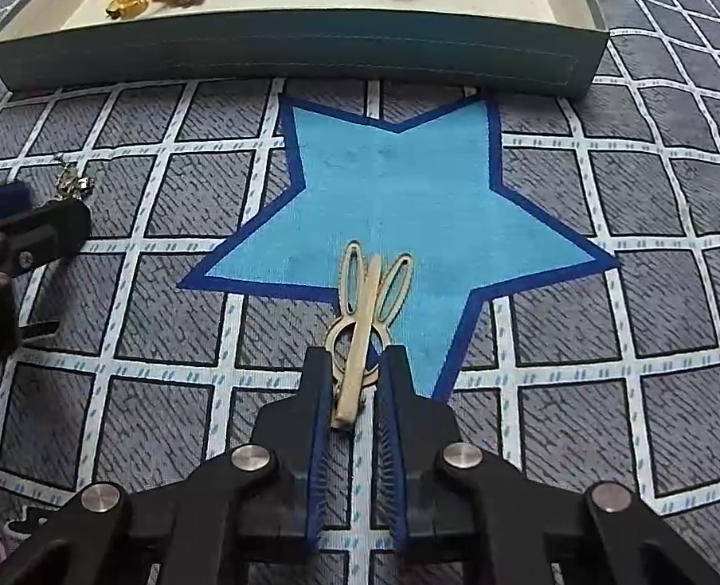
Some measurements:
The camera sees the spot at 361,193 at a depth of 160 millimetres.
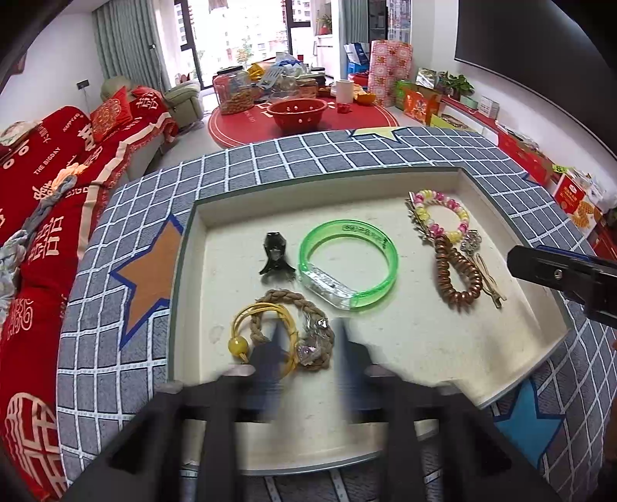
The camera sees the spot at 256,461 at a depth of 105 millimetres.
